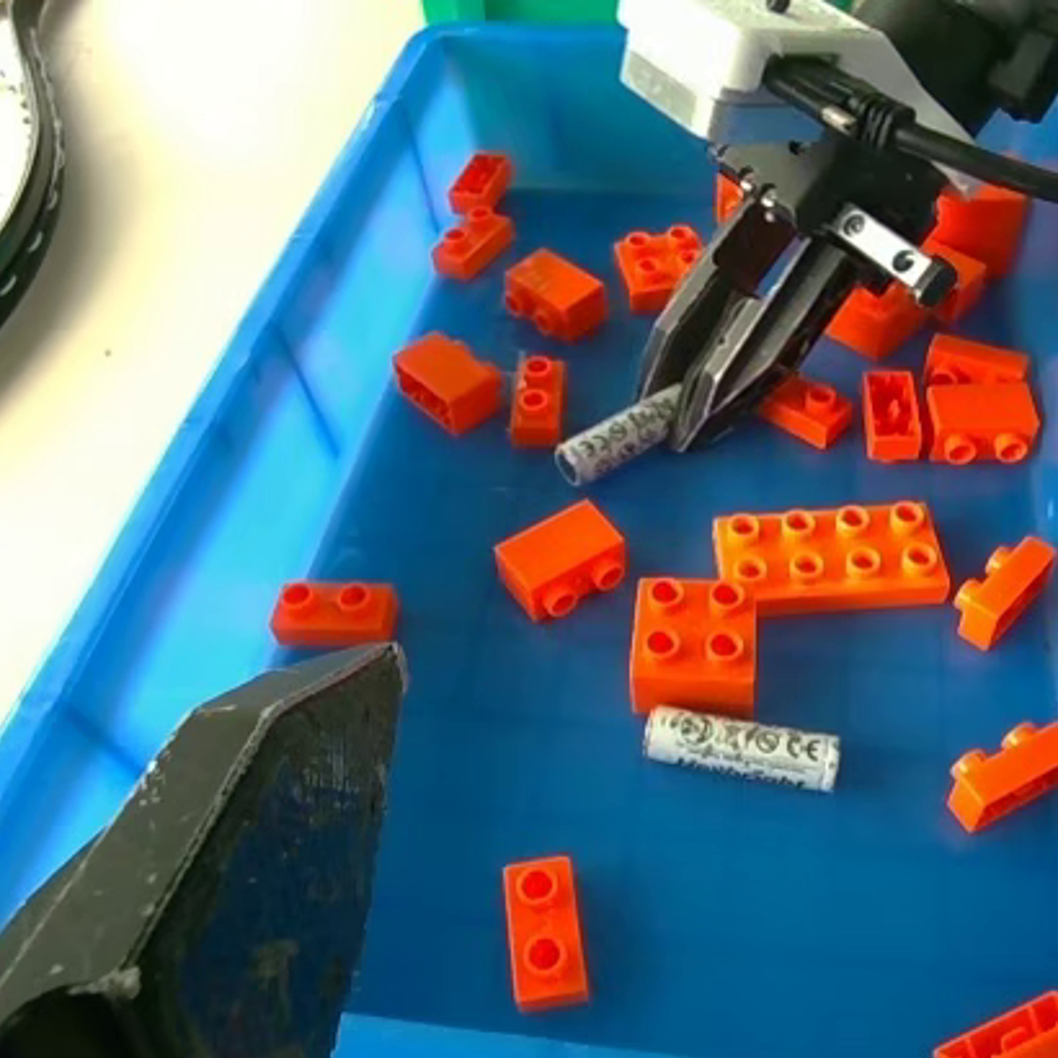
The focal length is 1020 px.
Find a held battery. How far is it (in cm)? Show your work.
Position in the image: (615, 447)
Edge pixels: (563, 470), (671, 410)
Apparent size = sqrt((671 - 563)^2 + (470 - 410)^2) = 124 px
True size ≈ 3.7 cm
Distance from the camera = focal length * true size / apparent size = 1020 * 3.7 / 124 = 30.4 cm
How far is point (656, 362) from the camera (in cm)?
29.7
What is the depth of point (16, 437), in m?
0.321
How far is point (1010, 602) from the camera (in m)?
0.249
